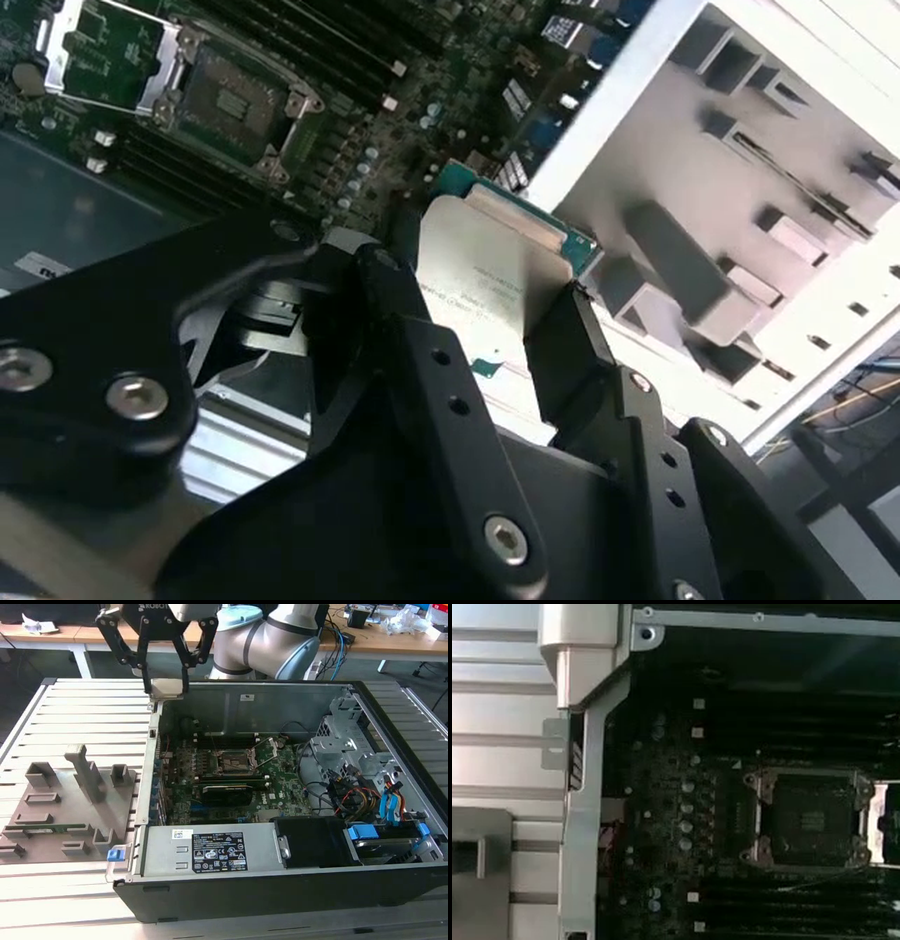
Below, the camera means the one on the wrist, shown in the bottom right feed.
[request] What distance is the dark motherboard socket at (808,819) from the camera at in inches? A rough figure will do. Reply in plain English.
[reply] It's about 16 inches away.
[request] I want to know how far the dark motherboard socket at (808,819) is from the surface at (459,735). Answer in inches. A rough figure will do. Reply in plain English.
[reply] Just about 11 inches.
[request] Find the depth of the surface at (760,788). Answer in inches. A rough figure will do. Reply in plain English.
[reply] Around 16 inches.
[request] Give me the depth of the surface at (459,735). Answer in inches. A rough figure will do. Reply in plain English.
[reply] Close to 16 inches.
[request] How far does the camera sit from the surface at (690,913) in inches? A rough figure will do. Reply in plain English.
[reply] It's 15 inches away.
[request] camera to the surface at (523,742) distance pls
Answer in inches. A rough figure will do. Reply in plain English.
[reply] Close to 16 inches.
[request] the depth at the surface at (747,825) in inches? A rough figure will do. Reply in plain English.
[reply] The depth is 16 inches.
